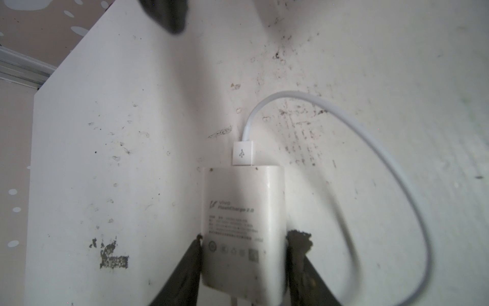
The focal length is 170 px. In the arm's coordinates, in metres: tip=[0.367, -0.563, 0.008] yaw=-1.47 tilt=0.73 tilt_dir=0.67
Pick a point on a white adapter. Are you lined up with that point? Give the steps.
White adapter: at (233, 265)
Where the gripper would land if lowered vertically: (242, 248)
Offset right in the picture ≈ 0.006 m, ignoring height (the point only appears left of the landing spot because of the viewpoint)
Offset up in the picture ≈ 0.004 m
Picture right, in the arm's axes = (cos(yaw), sin(yaw)) = (cos(-1.47), sin(-1.47)) = (0.101, -0.995)
Picture up, in the arm's axes = (-sin(yaw), cos(yaw)) = (0.995, 0.101)
Move = offset right × picture right + offset up × picture up = 0.006 × (0.101, -0.995) + 0.004 × (0.995, 0.101) = (0.005, -0.006) m
New position = tip + move = (0.367, -0.563) + (0.005, -0.006) = (0.372, -0.569) m
Distance to move = √(0.005² + (-0.006)²) = 0.008 m
Lined up (within 0.02 m)? 0.008 < 0.02, so yes
